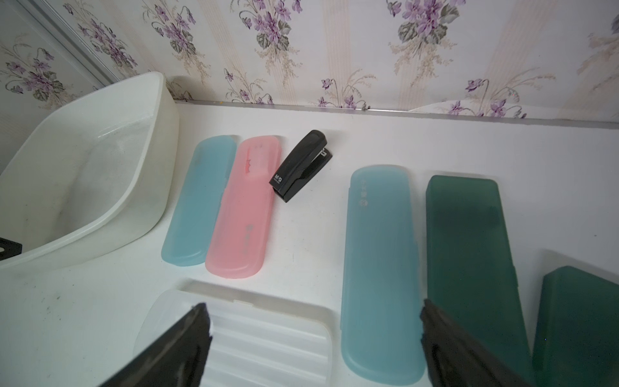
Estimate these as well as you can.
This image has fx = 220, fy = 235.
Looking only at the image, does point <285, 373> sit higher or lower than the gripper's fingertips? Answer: Lower
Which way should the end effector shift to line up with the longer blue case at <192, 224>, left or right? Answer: Left
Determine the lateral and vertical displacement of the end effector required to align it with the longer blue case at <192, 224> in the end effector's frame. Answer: Left: 7.1 inches, then down: 3.8 inches
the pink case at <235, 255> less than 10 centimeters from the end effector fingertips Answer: No
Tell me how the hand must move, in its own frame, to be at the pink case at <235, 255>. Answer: Left: 4.0 inches, then down: 4.0 inches, then forward: 5.9 inches
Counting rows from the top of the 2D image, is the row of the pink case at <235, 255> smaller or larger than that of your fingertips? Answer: Smaller
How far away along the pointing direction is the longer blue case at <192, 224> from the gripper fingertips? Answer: 8.0 inches
